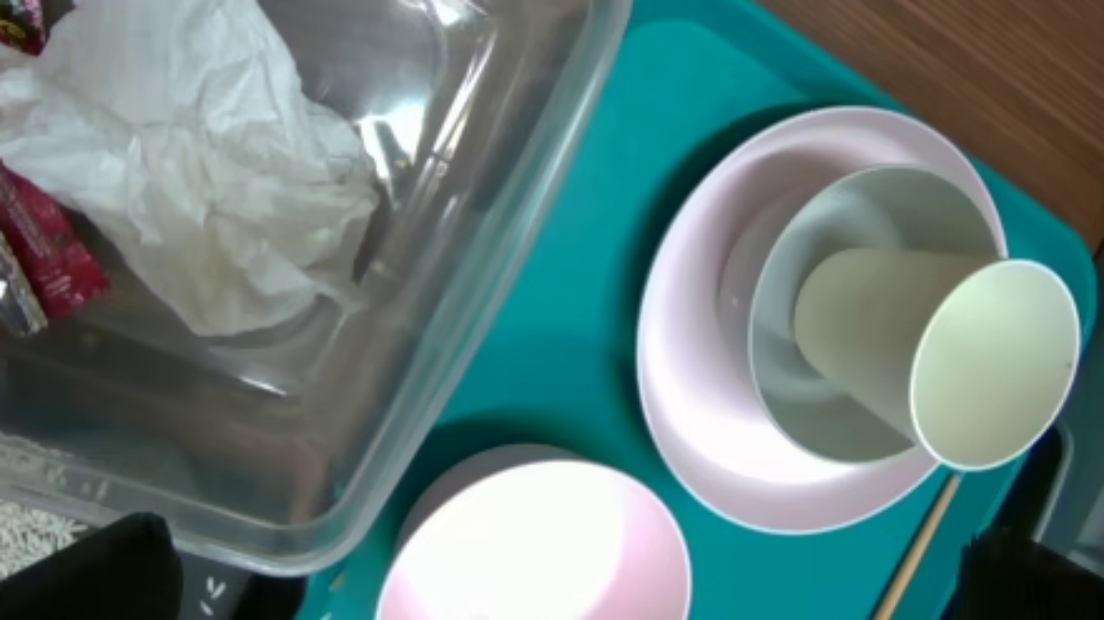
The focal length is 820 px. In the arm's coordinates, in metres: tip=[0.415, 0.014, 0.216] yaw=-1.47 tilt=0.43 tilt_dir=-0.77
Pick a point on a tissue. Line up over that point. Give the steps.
Tissue: at (159, 121)
Going straight down, the gripper lands at: (371, 258)
Error right in the image ≈ -0.063 m
Error up in the image ≈ 0.050 m
Image right, in the arm's axes = (cos(yaw), sin(yaw)) = (cos(-1.47), sin(-1.47)) = (0.101, -0.995)
Image up, in the arm's axes = (-sin(yaw), cos(yaw)) = (0.995, 0.101)
Move = error right * image right + error up * image up = -0.063 * (0.101, -0.995) + 0.050 * (0.995, 0.101) = (0.043, 0.068) m
Goal = tip + move = (0.415, 0.014) + (0.043, 0.068) = (0.458, 0.082) m
Distance to move = sqrt(0.043^2 + 0.068^2) = 0.080 m
Lined up already (within 0.02 m)? 0.080 >= 0.02, so no
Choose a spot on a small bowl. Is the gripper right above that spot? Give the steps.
Small bowl: at (538, 581)
Going straight down, the gripper lands at: (371, 258)
Error right in the image ≈ 0.062 m
Error up in the image ≈ -0.136 m
Image right, in the arm's axes = (cos(yaw), sin(yaw)) = (cos(-1.47), sin(-1.47)) = (0.101, -0.995)
Image up, in the arm's axes = (-sin(yaw), cos(yaw)) = (0.995, 0.101)
Move = error right * image right + error up * image up = 0.062 * (0.101, -0.995) + (-0.136) * (0.995, 0.101) = (-0.129, -0.075) m
Goal = tip + move = (0.415, 0.014) + (-0.129, -0.075) = (0.286, -0.061) m
Distance to move = sqrt((-0.129)^2 + (-0.075)^2) = 0.149 m
Lined up (within 0.02 m)? 0.149 >= 0.02, so no
